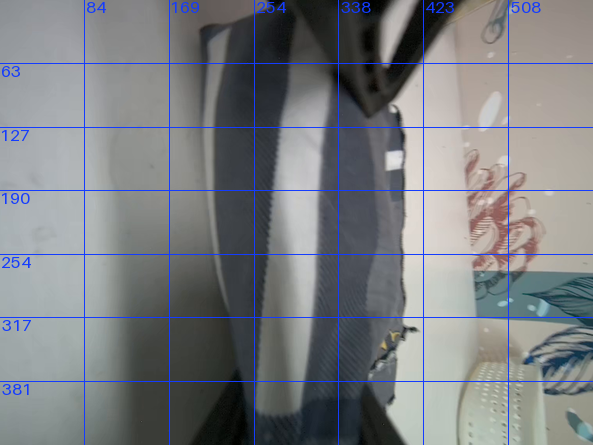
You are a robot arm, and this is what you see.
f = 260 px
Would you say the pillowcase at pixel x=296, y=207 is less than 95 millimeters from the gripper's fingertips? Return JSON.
{"result": true}
